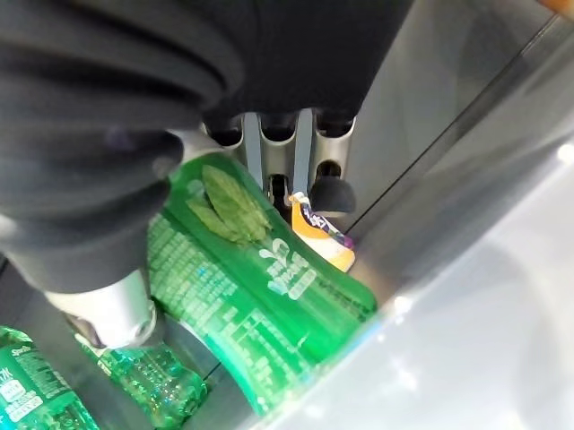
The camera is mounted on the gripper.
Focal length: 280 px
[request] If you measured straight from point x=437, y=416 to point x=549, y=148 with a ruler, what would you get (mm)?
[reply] 88 mm
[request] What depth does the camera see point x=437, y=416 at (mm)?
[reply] 91 mm
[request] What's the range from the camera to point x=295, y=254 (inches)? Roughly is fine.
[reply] 3 in
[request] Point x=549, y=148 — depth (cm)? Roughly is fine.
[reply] 8 cm
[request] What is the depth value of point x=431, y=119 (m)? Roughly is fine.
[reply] 0.31 m
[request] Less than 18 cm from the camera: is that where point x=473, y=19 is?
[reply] no
